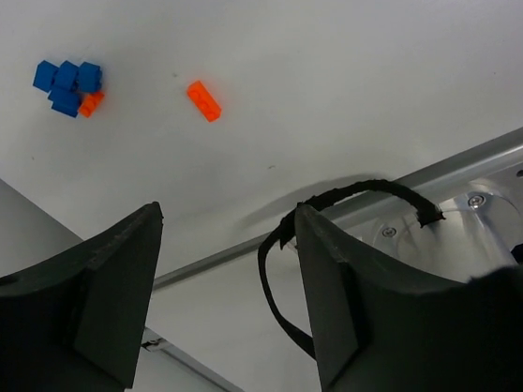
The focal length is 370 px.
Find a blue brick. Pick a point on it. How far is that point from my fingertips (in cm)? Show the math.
Where the fingertips would meet: at (226, 213), depth ≈ 14.9 cm
Blue brick: at (47, 70), depth ≈ 21.4 cm
Forward = object depth − fingertip depth = 21.4 − 14.9 = 6.5 cm
Right of the fingertips ≈ -10.9 cm
Down from the fingertips ≈ -7.5 cm
Straight-line distance = √(forward² + right² + down²) = √(6.5² + (-10.9)² + (-7.5)²) = 14.7 cm
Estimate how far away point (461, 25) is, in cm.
18.7
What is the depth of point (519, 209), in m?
0.234
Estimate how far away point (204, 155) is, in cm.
25.1
